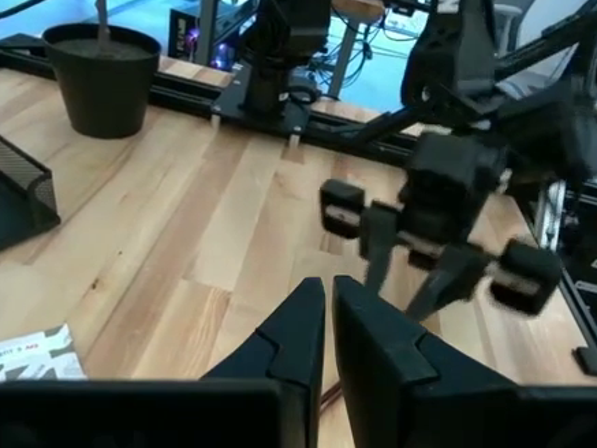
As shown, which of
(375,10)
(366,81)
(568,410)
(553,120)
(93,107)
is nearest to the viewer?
(568,410)

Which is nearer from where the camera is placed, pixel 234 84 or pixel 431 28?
pixel 431 28

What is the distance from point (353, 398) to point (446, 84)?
0.35 meters

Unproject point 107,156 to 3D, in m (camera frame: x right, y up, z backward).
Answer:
(-0.209, 0.074, -0.477)

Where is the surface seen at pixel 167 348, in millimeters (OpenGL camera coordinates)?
(-91, -86, -305)

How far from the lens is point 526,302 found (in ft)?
1.09

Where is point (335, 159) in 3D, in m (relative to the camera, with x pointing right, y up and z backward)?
(0.048, 0.085, -0.584)

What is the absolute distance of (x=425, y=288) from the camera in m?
0.31

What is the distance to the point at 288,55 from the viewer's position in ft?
1.73

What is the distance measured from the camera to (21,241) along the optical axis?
35.0cm

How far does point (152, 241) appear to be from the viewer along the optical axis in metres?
0.39

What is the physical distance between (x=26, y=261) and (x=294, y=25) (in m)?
0.37

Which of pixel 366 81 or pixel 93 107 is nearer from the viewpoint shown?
pixel 93 107

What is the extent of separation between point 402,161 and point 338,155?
87 mm

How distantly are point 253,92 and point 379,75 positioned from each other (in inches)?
119.50

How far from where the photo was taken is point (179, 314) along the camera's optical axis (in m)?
0.33

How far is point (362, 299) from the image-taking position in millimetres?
90

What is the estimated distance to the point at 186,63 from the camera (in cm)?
74.1

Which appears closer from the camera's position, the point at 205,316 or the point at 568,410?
the point at 568,410

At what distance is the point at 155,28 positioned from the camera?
3.23 metres

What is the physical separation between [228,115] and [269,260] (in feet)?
0.81

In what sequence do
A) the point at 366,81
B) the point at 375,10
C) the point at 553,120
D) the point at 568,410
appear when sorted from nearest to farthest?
the point at 568,410 → the point at 553,120 → the point at 375,10 → the point at 366,81

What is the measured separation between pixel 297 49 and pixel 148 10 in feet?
11.76
